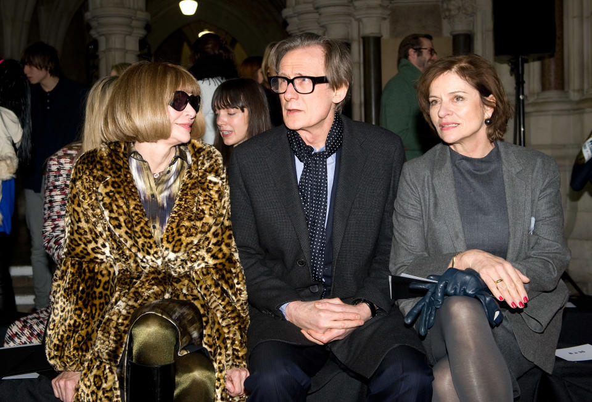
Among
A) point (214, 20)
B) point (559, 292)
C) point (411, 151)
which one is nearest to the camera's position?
point (559, 292)

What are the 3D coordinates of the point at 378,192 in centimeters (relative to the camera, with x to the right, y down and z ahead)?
(38, -4, 297)

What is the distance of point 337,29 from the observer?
855 cm

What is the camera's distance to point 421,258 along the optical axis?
112 inches

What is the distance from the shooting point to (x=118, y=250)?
104 inches

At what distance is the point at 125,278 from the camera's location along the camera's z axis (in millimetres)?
2641

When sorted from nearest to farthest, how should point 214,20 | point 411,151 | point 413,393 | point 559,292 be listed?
point 413,393 < point 559,292 < point 411,151 < point 214,20

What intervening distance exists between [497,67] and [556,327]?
5473 millimetres

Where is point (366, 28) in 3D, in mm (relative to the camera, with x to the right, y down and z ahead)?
(936, -2284, 8484)

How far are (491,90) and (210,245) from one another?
56.8 inches

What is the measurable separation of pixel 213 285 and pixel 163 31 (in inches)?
712

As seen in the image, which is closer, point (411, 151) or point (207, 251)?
point (207, 251)

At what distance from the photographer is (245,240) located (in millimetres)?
2945

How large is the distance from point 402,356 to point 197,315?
2.65ft

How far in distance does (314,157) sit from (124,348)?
47.4 inches

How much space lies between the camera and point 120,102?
276 cm

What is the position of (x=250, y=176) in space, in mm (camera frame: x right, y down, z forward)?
(-214, -114, 2988)

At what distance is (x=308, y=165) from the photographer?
3.00 meters

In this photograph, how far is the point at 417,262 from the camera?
111 inches

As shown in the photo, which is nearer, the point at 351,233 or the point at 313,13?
the point at 351,233

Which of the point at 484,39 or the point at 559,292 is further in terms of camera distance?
the point at 484,39

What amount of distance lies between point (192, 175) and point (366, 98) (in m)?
6.08

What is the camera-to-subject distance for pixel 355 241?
289cm
